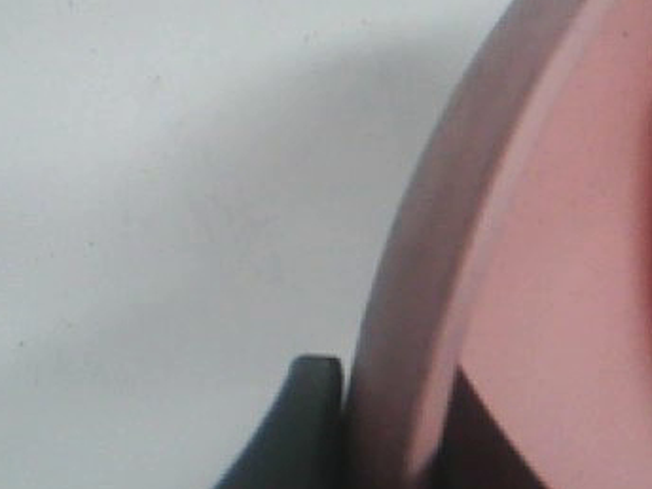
Estimate how far from the lens the spot at pixel [254, 146] is. 27 cm.
Estimate how far from the lens the spot at pixel [35, 36] is. 23 cm.
Estimate how far from the lens the spot at pixel [211, 108] is. 26 cm.
Estimate how far from the lens the spot at pixel [122, 167] is. 25 cm.
Estimate how far from the lens the spot at pixel [249, 217] is. 27 cm.
